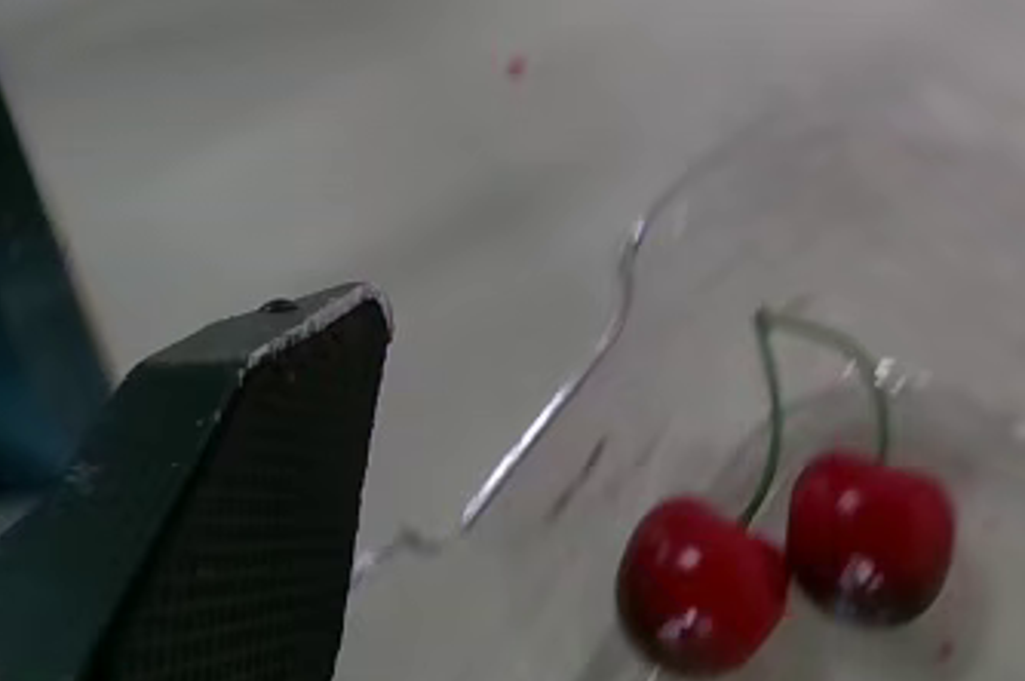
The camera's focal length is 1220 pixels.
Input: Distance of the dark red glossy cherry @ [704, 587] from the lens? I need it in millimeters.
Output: 211 mm
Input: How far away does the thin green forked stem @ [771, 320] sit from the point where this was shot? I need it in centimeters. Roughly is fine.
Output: 26 cm
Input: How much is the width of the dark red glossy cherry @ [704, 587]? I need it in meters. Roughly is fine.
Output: 0.03 m
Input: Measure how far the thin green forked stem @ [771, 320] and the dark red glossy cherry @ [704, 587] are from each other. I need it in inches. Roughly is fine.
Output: 3 in
